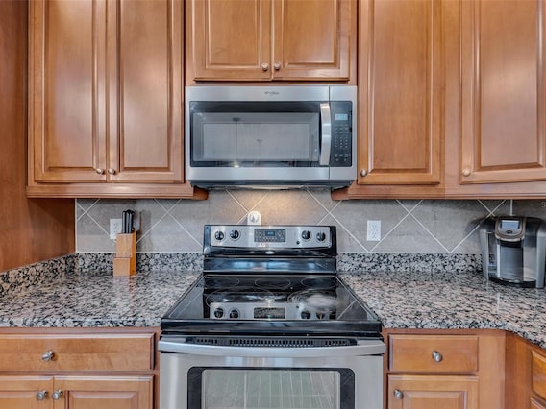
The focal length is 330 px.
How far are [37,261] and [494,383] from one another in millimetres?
1912

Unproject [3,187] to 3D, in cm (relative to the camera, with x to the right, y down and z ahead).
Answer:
(-112, -7, 136)

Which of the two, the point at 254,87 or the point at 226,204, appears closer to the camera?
the point at 254,87

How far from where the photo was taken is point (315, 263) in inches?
68.2

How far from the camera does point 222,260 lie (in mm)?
1734

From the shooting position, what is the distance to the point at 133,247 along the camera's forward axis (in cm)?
170

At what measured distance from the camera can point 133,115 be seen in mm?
1463

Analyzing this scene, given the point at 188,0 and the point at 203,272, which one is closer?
the point at 188,0

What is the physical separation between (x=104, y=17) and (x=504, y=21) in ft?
5.45

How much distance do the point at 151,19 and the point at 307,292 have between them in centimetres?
139

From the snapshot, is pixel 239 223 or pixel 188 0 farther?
pixel 239 223

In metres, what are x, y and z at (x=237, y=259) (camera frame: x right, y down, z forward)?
(-0.19, 0.29, 1.73)

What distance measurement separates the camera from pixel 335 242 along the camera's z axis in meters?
1.75

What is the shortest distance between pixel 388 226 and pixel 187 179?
1.10 m

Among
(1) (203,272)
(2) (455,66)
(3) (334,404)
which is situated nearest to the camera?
(3) (334,404)

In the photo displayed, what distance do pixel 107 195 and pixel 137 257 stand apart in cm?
44

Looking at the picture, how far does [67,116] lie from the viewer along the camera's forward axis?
147cm

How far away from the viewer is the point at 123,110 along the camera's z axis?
4.81ft

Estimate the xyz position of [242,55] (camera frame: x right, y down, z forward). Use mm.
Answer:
(-135, -661, 1460)

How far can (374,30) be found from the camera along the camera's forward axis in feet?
4.81

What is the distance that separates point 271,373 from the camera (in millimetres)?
1078

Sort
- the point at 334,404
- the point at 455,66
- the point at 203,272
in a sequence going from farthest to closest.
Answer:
the point at 203,272, the point at 455,66, the point at 334,404

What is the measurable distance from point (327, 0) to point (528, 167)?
3.48 feet
